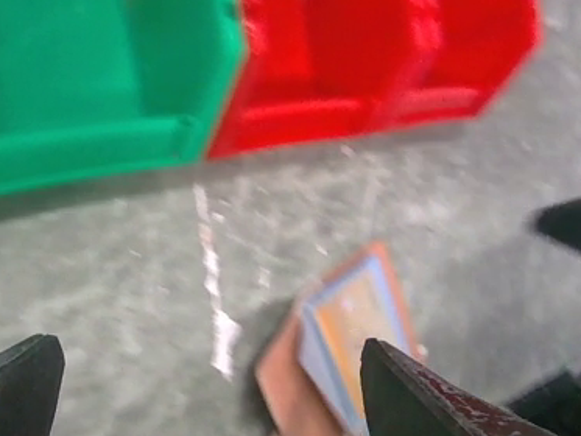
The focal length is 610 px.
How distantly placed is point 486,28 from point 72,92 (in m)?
0.283

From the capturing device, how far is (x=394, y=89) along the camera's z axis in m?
0.353

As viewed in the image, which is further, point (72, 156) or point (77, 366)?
point (77, 366)

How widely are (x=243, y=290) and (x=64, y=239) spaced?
0.110 meters

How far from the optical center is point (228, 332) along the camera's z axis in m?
0.341

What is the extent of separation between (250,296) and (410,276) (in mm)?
144

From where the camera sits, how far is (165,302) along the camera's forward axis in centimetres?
31.5

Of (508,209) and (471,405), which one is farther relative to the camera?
(508,209)

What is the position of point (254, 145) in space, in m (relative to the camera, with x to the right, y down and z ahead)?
(-0.018, -0.036, 0.312)

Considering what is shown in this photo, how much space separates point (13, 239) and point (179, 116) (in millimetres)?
95

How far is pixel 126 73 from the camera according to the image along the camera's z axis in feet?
1.002

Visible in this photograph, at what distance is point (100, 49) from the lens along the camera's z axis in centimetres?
29.7

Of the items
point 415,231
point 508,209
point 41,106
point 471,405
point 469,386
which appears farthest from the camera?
point 508,209

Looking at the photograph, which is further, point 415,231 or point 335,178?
point 415,231

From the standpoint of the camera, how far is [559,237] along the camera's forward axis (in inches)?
14.81

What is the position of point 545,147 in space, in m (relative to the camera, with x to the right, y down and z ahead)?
(0.228, -0.062, 0.577)

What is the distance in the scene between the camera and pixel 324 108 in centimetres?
32.7

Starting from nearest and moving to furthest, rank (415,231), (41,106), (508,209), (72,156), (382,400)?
(382,400) < (72,156) < (41,106) < (415,231) < (508,209)

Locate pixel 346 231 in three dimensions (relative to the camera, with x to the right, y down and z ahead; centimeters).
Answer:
(3.6, 0.9, 40.5)

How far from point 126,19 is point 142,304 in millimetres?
143

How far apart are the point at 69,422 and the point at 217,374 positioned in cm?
8.8

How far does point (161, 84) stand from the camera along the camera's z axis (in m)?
0.295

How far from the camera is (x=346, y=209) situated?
1.331 feet
